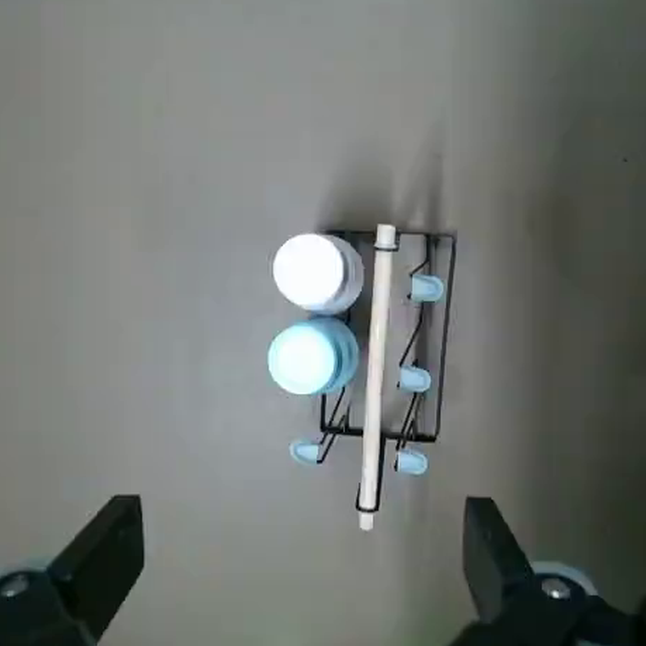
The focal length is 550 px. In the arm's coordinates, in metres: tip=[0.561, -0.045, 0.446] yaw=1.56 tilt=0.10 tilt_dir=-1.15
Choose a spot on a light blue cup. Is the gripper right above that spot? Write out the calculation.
Light blue cup: pixel (313, 355)
Spot straight below the gripper: (371, 305)
Error right in the picture ≈ -0.040 m
Error up in the picture ≈ -0.018 m
Picture right, in the arm's axes = (cos(yaw), sin(yaw)) = (cos(1.56), sin(1.56)) = (0.011, 1.000)
Picture up, in the arm's axes = (-sin(yaw), cos(yaw)) = (-1.000, 0.011)
Move = error right × picture right + error up × picture up = -0.040 × (0.011, 1.000) + (-0.018) × (-1.000, 0.011) = (0.018, -0.040) m
Goal = tip + move = (0.561, -0.045) + (0.018, -0.040) = (0.579, -0.085) m
Length of the move = √(0.018² + (-0.040)²) = 0.044 m
Lined up (within 0.02 m)? 0.044 ≥ 0.02, so no
